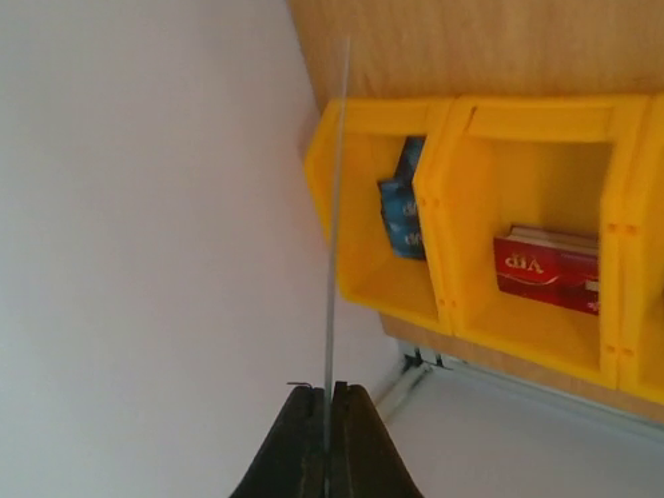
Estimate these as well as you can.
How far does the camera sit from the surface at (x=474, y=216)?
About 390 millimetres.
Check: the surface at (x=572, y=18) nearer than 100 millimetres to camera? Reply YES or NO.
NO.
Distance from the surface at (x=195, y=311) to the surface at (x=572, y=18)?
About 341 millimetres.
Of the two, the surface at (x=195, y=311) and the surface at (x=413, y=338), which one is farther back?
The surface at (x=413, y=338).
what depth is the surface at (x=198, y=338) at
About 432 millimetres.
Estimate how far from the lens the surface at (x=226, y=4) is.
About 408 millimetres.
